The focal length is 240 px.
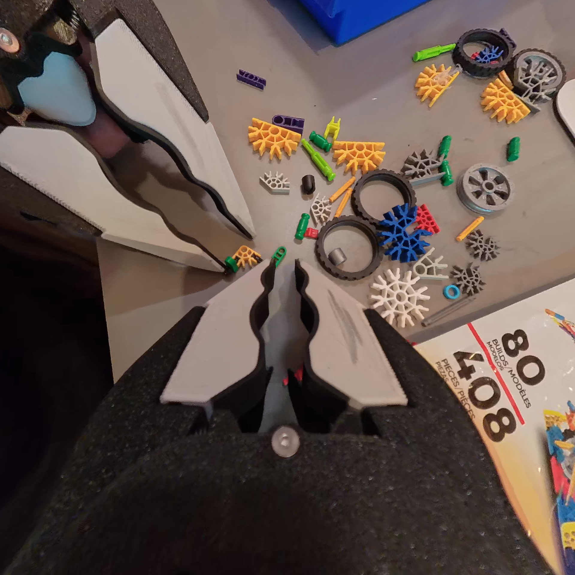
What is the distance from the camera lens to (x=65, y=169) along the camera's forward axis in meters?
0.095

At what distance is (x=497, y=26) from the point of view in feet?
0.697

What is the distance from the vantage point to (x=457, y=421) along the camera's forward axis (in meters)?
0.059

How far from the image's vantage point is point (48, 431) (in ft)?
0.417

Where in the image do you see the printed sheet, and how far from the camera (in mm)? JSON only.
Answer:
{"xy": [497, 389], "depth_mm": 136}

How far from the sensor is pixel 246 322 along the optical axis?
8.8 cm

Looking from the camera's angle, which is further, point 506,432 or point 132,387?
point 506,432

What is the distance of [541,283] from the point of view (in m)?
0.166

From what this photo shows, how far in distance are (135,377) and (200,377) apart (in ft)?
0.060

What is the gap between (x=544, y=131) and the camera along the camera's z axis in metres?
0.192

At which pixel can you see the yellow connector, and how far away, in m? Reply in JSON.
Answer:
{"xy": [246, 254], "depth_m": 0.157}

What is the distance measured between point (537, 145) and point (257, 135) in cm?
21.8

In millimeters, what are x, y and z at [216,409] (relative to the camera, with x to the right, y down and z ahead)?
(-19, 32, 63)

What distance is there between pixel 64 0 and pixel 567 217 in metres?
0.302

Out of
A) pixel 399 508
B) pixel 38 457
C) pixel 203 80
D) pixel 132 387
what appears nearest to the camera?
pixel 399 508

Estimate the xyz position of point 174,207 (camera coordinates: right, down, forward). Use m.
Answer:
(-0.077, -0.055, 0.165)

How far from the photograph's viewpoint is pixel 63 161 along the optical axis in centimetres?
9.4

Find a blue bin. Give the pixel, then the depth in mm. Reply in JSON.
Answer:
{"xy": [358, 18], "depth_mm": 185}

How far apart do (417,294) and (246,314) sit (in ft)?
0.382

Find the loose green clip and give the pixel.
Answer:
[278, 255]

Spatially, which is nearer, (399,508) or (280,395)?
(399,508)
